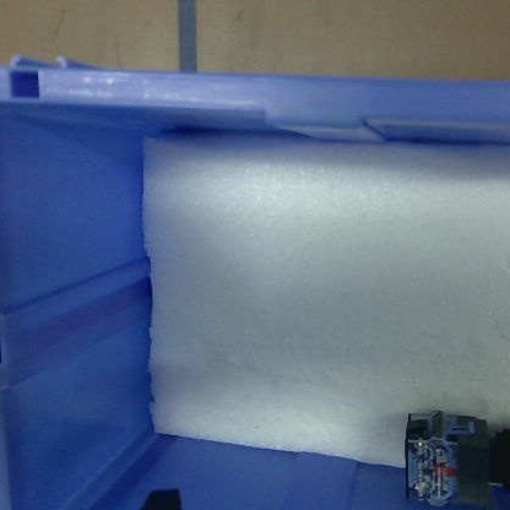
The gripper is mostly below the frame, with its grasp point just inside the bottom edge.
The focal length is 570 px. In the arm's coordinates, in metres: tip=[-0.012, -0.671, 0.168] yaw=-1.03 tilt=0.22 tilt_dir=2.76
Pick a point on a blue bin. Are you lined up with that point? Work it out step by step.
Blue bin: at (50, 137)
Spot straight below the gripper: (377, 344)
Offset right in the image ≈ -0.126 m
Offset up in the image ≈ 0.103 m
Image right, in the arm's axes = (cos(yaw), sin(yaw)) = (cos(-1.03), sin(-1.03)) = (0.515, -0.857)
Image up, in the arm's axes = (-sin(yaw), cos(yaw)) = (0.857, 0.515)
Move = offset right * image right + offset up * image up = -0.126 * (0.515, -0.857) + 0.103 * (0.857, 0.515) = (0.023, 0.161) m
Goal = tip + move = (-0.012, -0.671) + (0.023, 0.161) = (0.011, -0.510) m
Length of the move = sqrt(0.023^2 + 0.161^2) = 0.163 m
Lined up (within 0.02 m)? 0.163 >= 0.02, so no
